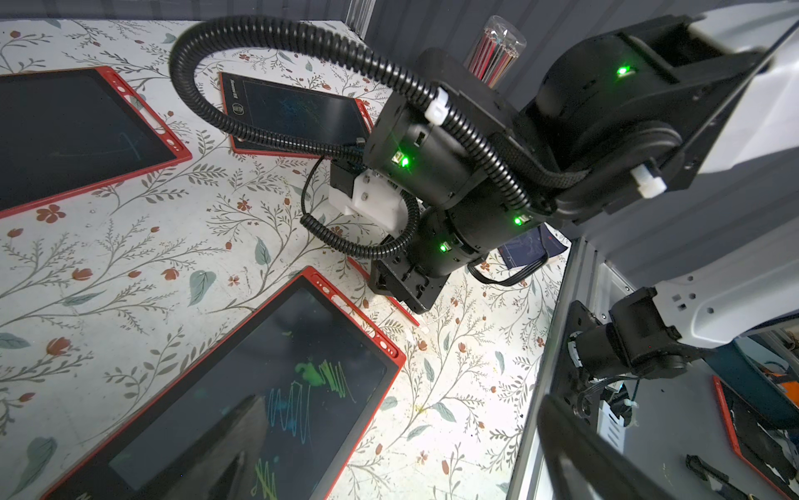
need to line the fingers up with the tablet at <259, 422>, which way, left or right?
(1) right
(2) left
(2)
